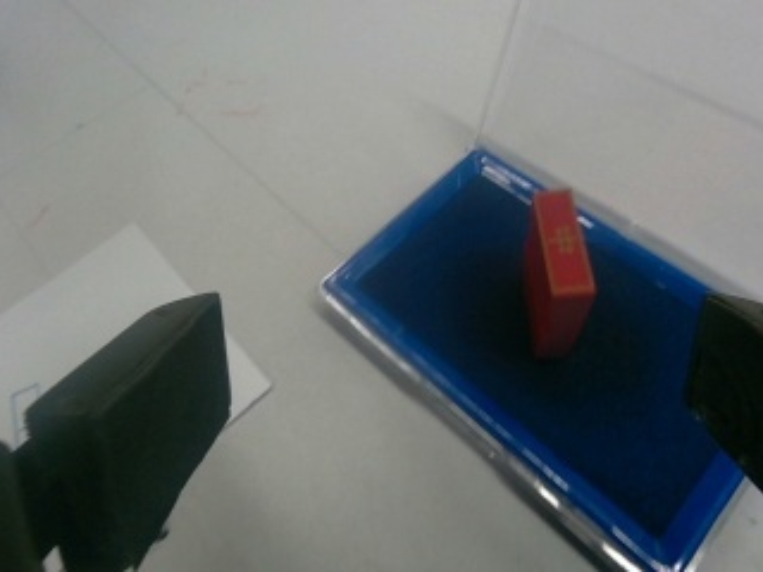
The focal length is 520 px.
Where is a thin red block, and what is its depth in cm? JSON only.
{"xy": [559, 268], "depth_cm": 12.8}
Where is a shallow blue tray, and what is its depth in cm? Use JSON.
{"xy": [582, 415], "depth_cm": 15.0}
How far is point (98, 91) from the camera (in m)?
0.273
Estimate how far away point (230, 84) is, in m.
0.265
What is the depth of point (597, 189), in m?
0.209
